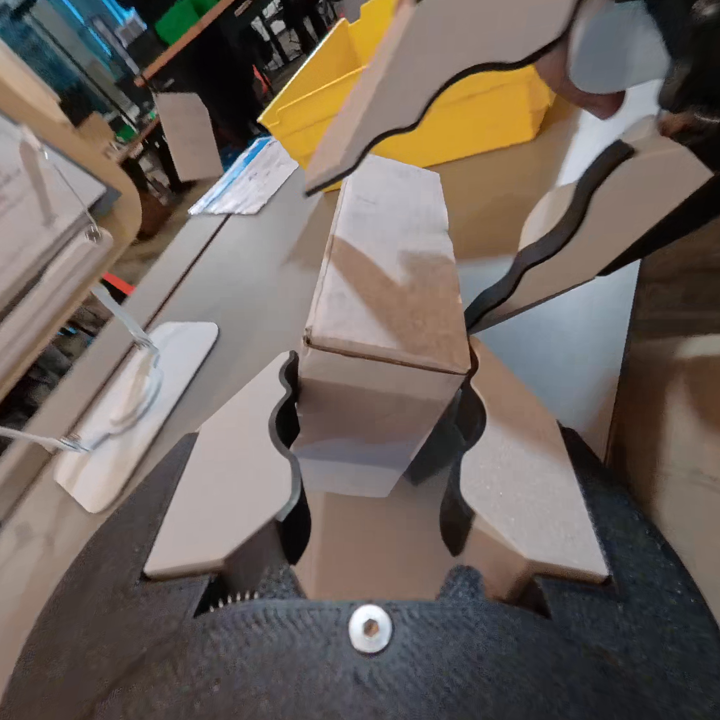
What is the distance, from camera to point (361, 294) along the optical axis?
12.2 cm

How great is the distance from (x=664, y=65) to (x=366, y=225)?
0.343 feet

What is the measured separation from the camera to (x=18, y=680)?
0.156 ft

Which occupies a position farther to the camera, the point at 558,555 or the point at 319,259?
the point at 319,259

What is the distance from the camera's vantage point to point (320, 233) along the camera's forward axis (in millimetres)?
430

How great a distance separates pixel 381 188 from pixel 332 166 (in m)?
0.057

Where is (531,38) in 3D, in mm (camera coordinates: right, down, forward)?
(45, -83, 98)

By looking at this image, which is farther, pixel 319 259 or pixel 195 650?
pixel 319 259

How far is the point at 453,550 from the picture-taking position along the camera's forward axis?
0.241 feet

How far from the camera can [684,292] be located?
34.66 inches

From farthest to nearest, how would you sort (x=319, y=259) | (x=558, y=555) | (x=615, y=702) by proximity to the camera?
(x=319, y=259)
(x=558, y=555)
(x=615, y=702)

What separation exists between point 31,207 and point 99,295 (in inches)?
3.44

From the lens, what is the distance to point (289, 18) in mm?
2678

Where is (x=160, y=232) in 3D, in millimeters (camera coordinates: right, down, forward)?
(-2092, -1326, 4007)

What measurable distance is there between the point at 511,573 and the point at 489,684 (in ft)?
0.071

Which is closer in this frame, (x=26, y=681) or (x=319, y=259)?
(x=26, y=681)

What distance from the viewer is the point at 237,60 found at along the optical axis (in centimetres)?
254.8

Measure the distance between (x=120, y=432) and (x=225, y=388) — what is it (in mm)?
154

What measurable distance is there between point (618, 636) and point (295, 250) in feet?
1.448

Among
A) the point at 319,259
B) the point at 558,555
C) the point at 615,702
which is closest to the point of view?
the point at 615,702

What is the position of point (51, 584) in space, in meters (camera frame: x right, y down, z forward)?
(-0.279, 0.204, 0.325)

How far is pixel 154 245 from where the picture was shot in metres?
3.861

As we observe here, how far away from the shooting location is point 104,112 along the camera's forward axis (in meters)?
4.877
